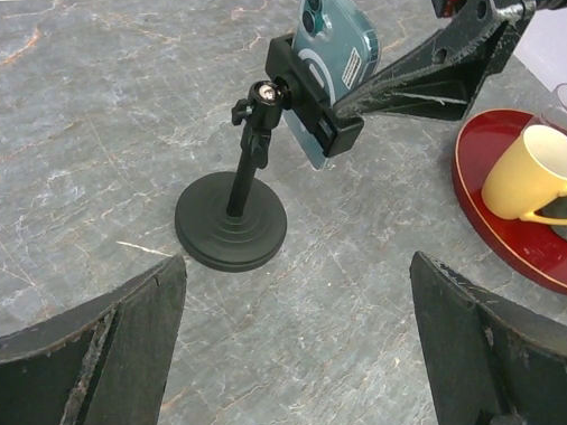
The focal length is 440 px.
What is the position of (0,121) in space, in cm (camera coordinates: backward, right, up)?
(-45.4, -28.7, 9.3)

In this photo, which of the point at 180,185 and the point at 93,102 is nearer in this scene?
the point at 180,185

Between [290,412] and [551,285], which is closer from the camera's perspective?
[290,412]

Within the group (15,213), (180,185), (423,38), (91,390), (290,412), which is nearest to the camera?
(91,390)

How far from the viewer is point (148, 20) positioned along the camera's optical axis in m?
0.592

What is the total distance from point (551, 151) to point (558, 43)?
40.2 cm

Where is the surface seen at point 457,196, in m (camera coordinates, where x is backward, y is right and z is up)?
(-0.547, 0.221, 0.021)

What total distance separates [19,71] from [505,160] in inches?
22.18

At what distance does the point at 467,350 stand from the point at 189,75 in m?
0.525

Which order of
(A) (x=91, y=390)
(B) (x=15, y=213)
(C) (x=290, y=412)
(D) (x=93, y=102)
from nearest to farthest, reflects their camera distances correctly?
(A) (x=91, y=390) < (C) (x=290, y=412) < (B) (x=15, y=213) < (D) (x=93, y=102)

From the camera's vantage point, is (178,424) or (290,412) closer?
(178,424)

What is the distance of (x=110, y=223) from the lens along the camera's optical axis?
421mm

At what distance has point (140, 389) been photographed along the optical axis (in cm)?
10.8

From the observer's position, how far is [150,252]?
415 mm

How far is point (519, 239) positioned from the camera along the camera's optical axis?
20.97 inches

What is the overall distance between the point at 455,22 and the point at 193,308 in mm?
307

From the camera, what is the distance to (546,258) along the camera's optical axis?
52.5cm

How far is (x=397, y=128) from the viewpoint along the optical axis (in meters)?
0.596

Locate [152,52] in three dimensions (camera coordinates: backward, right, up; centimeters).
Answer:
(-56.1, -16.5, 20.4)

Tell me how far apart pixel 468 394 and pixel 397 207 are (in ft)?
1.422

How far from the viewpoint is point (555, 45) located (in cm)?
75.8

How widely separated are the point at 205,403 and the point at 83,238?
184 millimetres

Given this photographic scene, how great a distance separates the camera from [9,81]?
1.586ft
